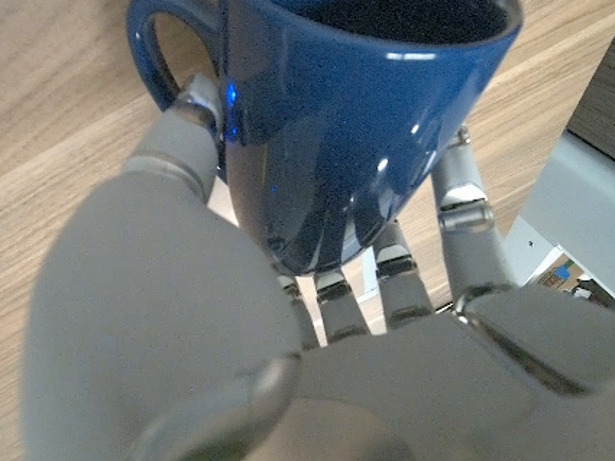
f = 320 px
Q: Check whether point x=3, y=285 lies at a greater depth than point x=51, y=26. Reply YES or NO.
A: YES
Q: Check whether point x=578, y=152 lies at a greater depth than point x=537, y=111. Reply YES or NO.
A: YES
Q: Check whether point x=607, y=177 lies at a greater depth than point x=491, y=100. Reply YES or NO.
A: YES
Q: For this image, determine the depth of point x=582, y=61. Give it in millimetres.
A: 311
